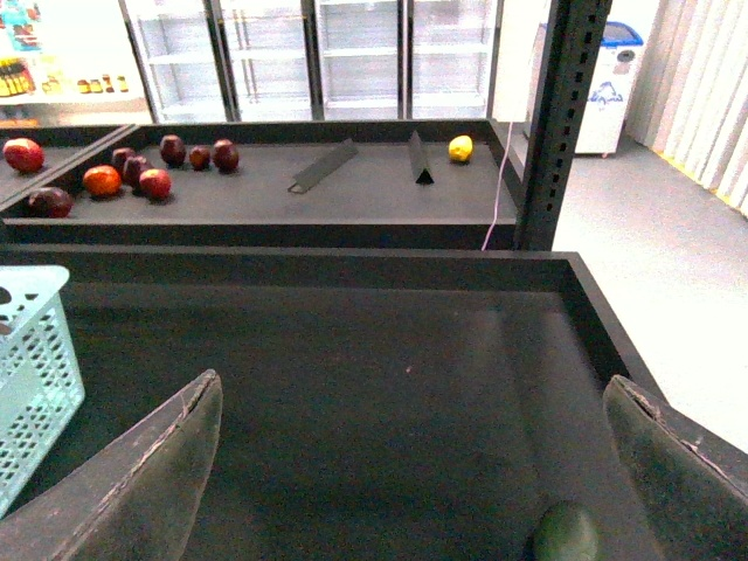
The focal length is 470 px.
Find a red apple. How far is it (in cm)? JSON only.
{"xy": [154, 180], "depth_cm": 119.3}
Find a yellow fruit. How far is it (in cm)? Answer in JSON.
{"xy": [461, 146], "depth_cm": 135.9}
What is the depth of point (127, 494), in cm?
6.7
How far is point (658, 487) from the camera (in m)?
0.084
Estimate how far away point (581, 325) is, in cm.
70.5
